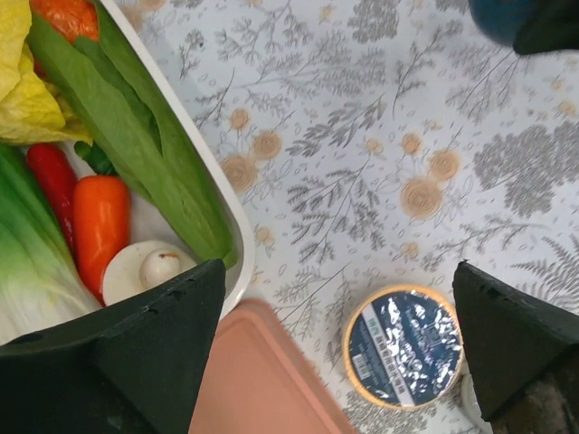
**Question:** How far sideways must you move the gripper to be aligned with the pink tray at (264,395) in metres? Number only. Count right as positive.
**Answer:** -0.066

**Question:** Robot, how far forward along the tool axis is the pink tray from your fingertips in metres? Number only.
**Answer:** 0.020

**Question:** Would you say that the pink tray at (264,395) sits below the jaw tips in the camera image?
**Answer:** yes

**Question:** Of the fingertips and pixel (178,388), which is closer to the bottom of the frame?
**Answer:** pixel (178,388)

